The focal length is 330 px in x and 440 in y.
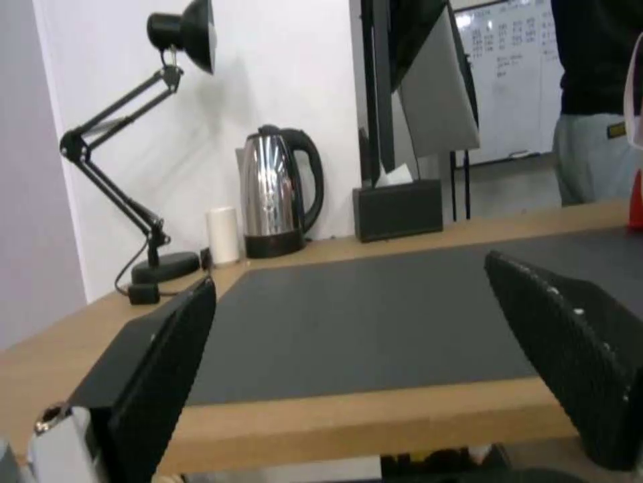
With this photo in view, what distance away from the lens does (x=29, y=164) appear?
80.5 cm

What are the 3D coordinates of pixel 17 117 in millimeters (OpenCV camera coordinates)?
(-742, -234, 784)

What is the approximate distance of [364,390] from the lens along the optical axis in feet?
0.762

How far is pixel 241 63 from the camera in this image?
0.836 metres

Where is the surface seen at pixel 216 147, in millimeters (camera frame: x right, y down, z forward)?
(-283, -198, 874)

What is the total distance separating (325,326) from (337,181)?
1.823 ft

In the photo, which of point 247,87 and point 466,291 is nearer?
point 466,291

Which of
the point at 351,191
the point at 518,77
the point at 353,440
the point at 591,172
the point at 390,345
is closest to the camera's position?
the point at 353,440

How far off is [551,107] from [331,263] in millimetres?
2758

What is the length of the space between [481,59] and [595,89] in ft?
5.471

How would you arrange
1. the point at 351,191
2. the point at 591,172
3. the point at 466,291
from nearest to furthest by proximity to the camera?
the point at 466,291, the point at 351,191, the point at 591,172

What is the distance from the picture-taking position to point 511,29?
2.455 metres

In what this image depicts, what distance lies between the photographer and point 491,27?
2.464 m

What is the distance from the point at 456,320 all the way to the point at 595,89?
1.135 m

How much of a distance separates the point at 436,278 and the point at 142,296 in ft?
1.510

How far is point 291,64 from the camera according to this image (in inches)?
32.63

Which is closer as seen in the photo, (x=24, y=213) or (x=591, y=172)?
(x=24, y=213)

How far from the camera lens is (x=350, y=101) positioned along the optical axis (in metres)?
0.834

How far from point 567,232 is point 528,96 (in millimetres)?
2446

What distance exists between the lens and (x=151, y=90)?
0.857m

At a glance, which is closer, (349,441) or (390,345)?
(349,441)

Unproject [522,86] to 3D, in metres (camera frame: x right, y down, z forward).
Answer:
(1.555, -0.930, 2.528)

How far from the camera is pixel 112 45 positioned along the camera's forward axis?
2.770 feet
